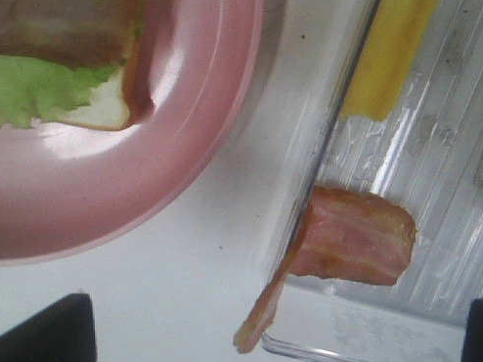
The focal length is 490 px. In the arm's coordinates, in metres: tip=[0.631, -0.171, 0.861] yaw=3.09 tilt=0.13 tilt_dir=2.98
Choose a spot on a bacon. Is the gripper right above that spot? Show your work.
Bacon: pixel (75, 27)
Where the gripper would land: (247, 180)
Gap right in the picture: about -0.061 m
Gap up in the picture: about 0.066 m
Picture right, in the arm's axes = (cos(yaw), sin(yaw)) = (cos(3.09), sin(3.09)) = (-0.999, 0.052)
Picture up, in the arm's axes = (-sin(yaw), cos(yaw)) = (-0.052, -0.999)
Move = gap right * picture right + gap up * picture up = -0.061 * (-0.999, 0.052) + 0.066 * (-0.052, -0.999) = (0.058, -0.069) m
Goal = tip + move = (0.631, -0.171) + (0.058, -0.069) = (0.689, -0.240) m
Length of the move = sqrt(0.058^2 + (-0.069)^2) = 0.090 m
Lined up (within 0.02 m)? 0.090 >= 0.02, so no
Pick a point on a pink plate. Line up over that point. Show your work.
Pink plate: pixel (59, 189)
Where the gripper would land: (247, 180)
Gap right in the picture: about -0.082 m
Gap up in the picture: about 0.000 m
Picture right, in the arm's axes = (cos(yaw), sin(yaw)) = (cos(3.09), sin(3.09)) = (-0.999, 0.052)
Picture up, in the arm's axes = (-sin(yaw), cos(yaw)) = (-0.052, -0.999)
Move = gap right * picture right + gap up * picture up = -0.082 * (-0.999, 0.052) + 0.000 * (-0.052, -0.999) = (0.082, -0.004) m
Goal = tip + move = (0.631, -0.171) + (0.082, -0.004) = (0.713, -0.175) m
Length of the move = sqrt(0.082^2 + (-0.004)^2) = 0.082 m
Lined up before moving (within 0.02 m)? 0.082 >= 0.02, so no
